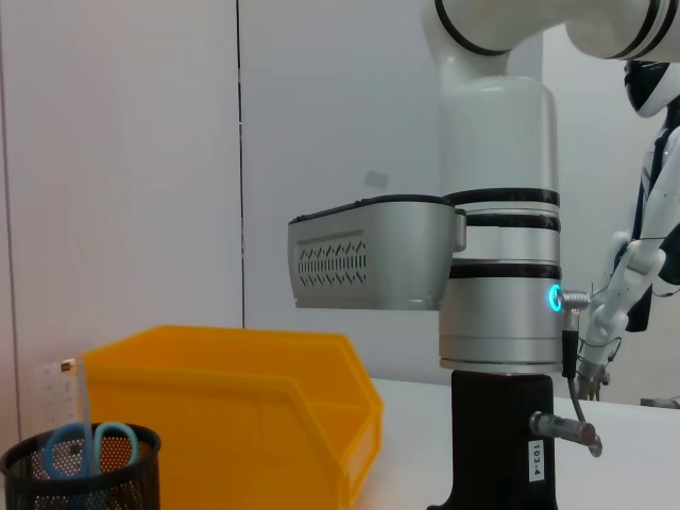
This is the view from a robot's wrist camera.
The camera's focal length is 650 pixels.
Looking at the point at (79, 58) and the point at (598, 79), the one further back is the point at (598, 79).
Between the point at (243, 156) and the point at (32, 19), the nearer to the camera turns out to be the point at (32, 19).
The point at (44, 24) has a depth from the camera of 567 mm.
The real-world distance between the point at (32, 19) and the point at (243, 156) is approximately 382 mm.
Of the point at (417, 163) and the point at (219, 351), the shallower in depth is the point at (219, 351).
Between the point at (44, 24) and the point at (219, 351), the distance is 324 mm.
